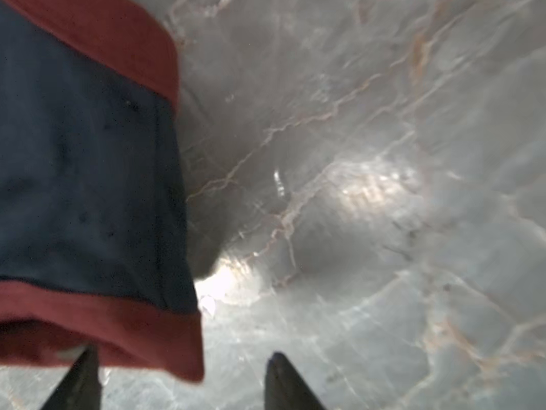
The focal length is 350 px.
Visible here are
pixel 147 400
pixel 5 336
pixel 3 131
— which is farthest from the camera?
pixel 147 400

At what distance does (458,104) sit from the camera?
10.5 centimetres

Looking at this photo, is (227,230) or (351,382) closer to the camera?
(227,230)

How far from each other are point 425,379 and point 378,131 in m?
0.083

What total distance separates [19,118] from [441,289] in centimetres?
14.0

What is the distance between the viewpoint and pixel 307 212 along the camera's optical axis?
11.4cm

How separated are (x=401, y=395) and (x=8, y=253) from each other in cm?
14.4

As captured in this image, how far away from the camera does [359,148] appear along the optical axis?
0.352 ft

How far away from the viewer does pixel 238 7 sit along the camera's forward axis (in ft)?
0.297

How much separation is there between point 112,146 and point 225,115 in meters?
0.035

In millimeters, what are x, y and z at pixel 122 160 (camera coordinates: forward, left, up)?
(96, 45, 12)

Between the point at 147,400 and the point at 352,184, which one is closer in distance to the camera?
the point at 352,184

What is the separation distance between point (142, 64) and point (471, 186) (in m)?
0.099

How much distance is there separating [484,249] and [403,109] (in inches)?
1.85

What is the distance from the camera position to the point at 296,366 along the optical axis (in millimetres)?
135

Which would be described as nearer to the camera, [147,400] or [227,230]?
[227,230]

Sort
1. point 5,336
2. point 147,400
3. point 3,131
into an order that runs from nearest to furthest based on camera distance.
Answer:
point 3,131, point 5,336, point 147,400

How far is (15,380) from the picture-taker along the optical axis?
0.135 m

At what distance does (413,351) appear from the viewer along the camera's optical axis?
0.134 m

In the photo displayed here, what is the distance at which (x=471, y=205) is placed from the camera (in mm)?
116

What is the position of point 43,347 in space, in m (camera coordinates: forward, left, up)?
(0.118, 0.086, -0.050)

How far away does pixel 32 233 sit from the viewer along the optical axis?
0.333 ft

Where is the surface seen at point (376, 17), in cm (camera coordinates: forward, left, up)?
(9.5, -2.6, 4.6)
